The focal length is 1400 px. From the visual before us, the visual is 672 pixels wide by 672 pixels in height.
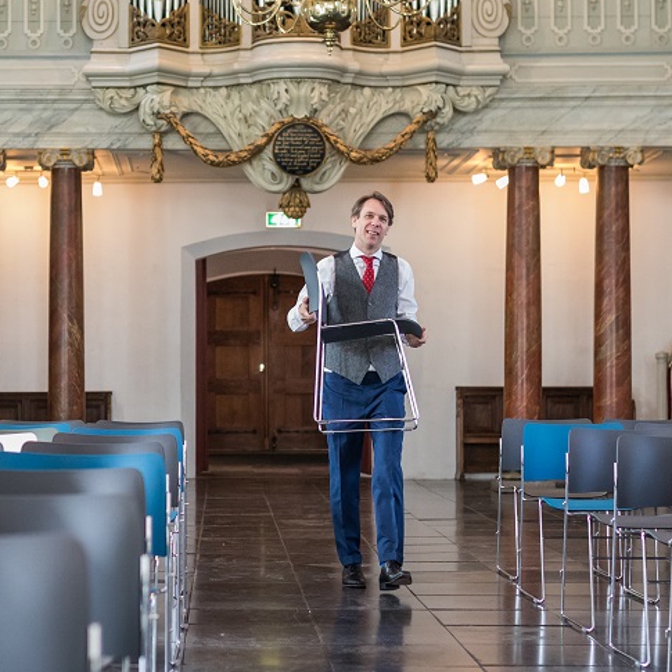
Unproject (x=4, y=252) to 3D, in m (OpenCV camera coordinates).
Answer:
(-3.81, -0.96, 16.02)

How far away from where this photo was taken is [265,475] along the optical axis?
1611 cm

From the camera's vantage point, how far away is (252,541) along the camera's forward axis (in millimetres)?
9667

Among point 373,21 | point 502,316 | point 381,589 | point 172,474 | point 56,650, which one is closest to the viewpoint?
point 56,650

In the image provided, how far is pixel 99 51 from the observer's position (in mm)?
13172

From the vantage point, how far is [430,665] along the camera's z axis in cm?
527

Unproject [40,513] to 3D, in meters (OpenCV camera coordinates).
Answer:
(-0.62, 0.37, 2.90)

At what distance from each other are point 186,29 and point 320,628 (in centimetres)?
831

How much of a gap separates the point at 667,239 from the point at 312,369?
5369 mm

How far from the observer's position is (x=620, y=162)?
13.8 metres

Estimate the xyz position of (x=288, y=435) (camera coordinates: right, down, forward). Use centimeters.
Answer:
(-67, 142, 1995)

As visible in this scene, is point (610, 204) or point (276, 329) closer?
point (610, 204)

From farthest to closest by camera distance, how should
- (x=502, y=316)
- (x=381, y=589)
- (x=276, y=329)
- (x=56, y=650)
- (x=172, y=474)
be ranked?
(x=276, y=329) → (x=502, y=316) → (x=381, y=589) → (x=172, y=474) → (x=56, y=650)

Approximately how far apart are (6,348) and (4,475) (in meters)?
13.0

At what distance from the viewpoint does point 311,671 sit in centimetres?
512

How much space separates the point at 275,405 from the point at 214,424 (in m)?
0.91

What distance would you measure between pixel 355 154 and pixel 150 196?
12.0 feet

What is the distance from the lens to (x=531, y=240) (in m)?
14.0

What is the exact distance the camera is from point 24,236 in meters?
16.1

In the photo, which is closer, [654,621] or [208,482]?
[654,621]

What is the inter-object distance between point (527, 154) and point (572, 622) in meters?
8.02

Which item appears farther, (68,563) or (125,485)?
(125,485)

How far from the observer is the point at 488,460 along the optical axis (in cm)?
1620
